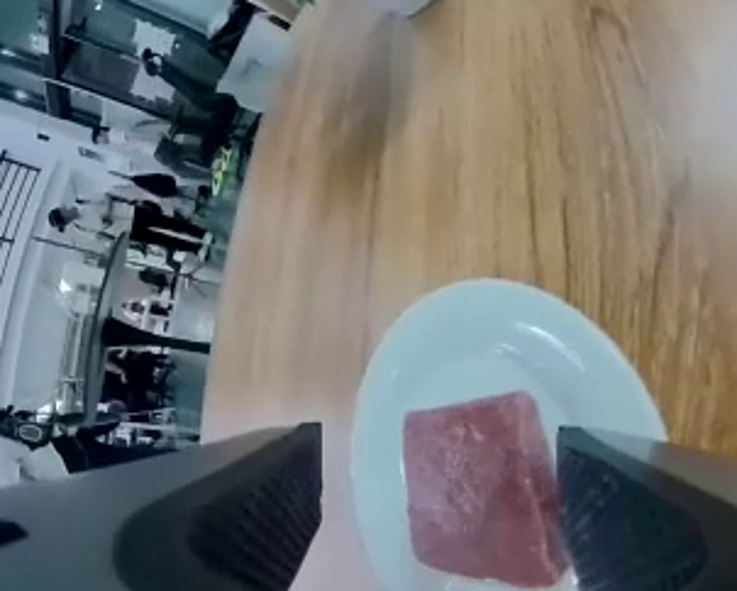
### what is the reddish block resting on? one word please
plate

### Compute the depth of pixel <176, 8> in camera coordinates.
9.6 feet.

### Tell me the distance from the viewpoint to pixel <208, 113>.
9.9 feet.

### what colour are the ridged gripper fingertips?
dark grey or black

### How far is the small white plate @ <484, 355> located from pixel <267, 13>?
11.4 feet.

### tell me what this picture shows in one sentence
a gripper is reaching toward a reddish block on a white plate on a wooden table, with people in a busy room off to the left.

